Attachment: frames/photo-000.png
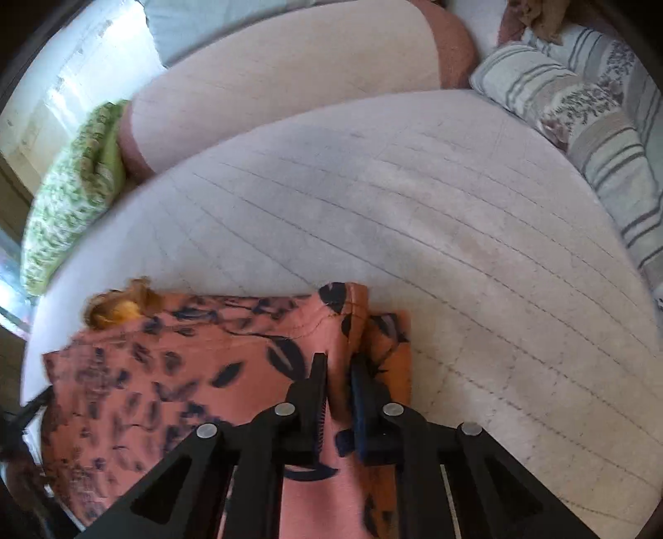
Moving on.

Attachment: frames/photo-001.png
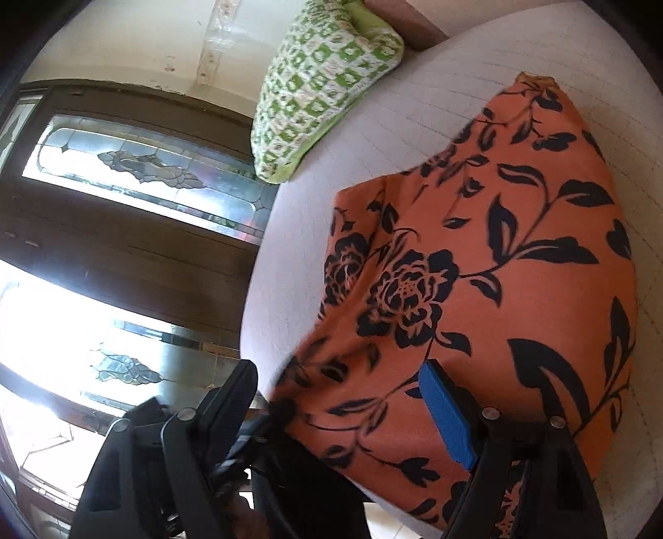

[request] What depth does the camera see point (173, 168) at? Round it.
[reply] 42 in
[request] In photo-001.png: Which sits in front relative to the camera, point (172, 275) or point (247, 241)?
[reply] point (172, 275)
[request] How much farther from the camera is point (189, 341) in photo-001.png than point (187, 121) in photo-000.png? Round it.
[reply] 30 in
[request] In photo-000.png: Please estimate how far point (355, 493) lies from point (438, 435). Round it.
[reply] 2 in
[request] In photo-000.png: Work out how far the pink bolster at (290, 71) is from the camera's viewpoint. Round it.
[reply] 13 in
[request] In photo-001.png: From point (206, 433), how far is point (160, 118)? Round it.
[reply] 63 in
